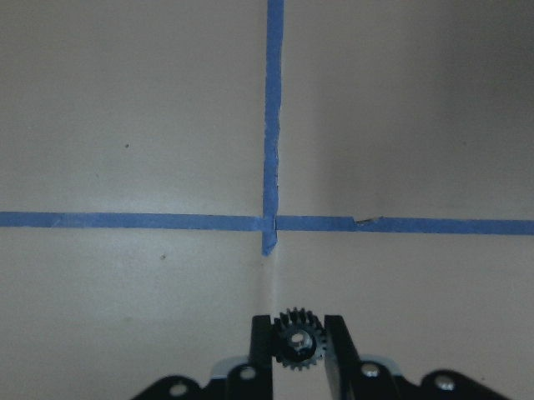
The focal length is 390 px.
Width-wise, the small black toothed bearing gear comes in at 2 cm.
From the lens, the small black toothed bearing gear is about 14 cm away.
